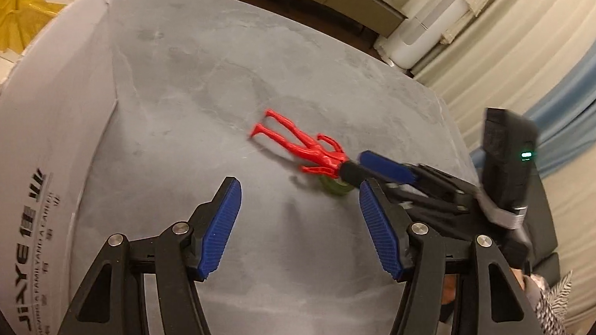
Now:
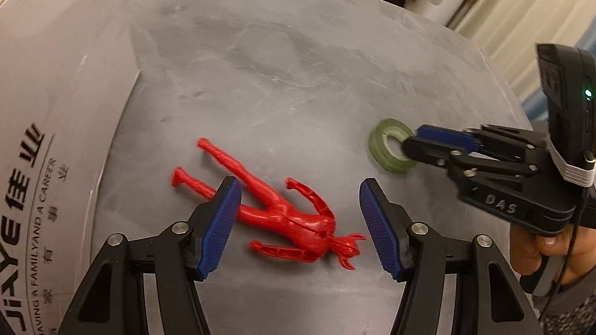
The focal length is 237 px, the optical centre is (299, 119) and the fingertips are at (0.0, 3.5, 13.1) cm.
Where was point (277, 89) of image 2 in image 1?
[234, 137]
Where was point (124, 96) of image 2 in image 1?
[102, 125]
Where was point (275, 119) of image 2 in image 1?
[229, 164]
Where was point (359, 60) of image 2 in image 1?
[312, 112]
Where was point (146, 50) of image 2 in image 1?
[123, 77]
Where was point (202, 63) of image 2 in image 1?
[171, 101]
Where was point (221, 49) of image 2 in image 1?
[189, 89]
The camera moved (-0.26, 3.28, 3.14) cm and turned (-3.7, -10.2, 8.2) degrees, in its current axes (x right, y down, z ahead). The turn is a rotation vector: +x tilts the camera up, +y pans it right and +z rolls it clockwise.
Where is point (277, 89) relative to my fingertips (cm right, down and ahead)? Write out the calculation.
Match in image 1: (234, 137)
Lens distortion: small
Without the rotation = (234, 137) rotated by (3.7, 10.2, -8.2) degrees = (280, 127)
Parallax in y = 127 − 89 = 38 px
Pixels from centre = 127 − 119 = 8 px
Depth = (focal length × move down − pixels from centre × move ahead) ÷ parallax = (237 × 3.28 − 8 × 3.14) ÷ 38 = (777.36 − 25.12) ÷ 38 = 752.24 ÷ 38 = 19.8 cm
Right of the camera = (x − centre x) × depth ÷ focal length = (277 − 299) × 19.8 ÷ 237 = -1.8 cm
Down from the camera = (y − centre y) × depth ÷ focal length = (89 − 119) × 19.8 ÷ 237 = -2.5 cm
Offset = (right, down, depth) − fingertips = (-1.8, -2.5, 19.8) − (0.0, 3.5, 13.1) = (-1.8, -6.0, 6.7) cm
Is that point where the fingertips would close? no
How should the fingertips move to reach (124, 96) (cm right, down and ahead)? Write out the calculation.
Match in image 1: (102, 125)
Lens distortion: too large to triangulate
Depth ≈ 13.5 cm
Right of the camera ≈ -12.6 cm
Down from the camera ≈ -1.6 cm
Offset = (right, down, depth) − fingertips = (-12.6, -1.6, 13.5) − (0.0, 3.5, 13.1) = (-12.6, -5.1, 0.4) cm
Is that point where the fingertips would close? no
